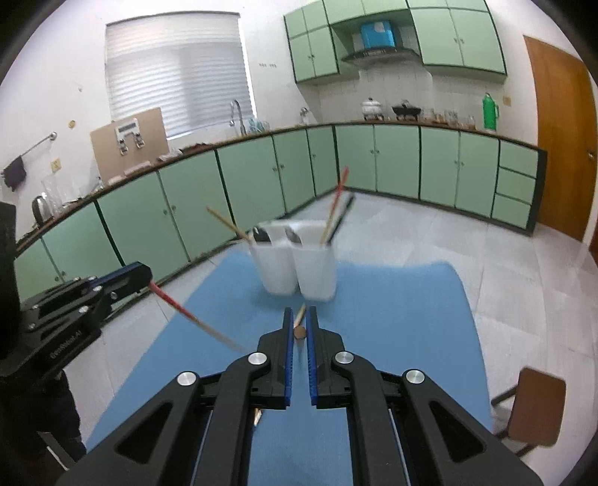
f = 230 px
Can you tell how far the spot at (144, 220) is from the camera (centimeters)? 114.9 cm
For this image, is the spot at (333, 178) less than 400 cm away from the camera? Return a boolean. true
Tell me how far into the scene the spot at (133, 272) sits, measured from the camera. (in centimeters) 12.9 cm
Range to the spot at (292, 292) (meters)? 0.421 m
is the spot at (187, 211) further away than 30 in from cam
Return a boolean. true
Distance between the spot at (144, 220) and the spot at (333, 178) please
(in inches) 73.9 in
